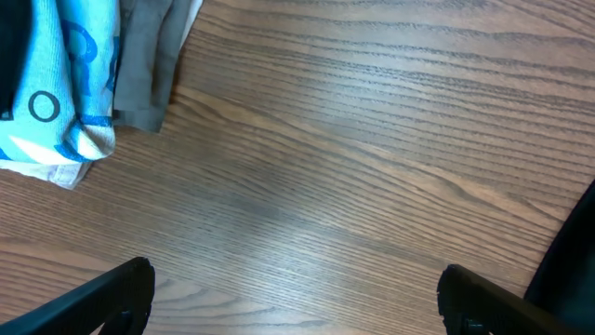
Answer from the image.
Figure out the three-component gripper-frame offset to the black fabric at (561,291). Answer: right by 0.229 m, down by 0.139 m, forward by 0.117 m
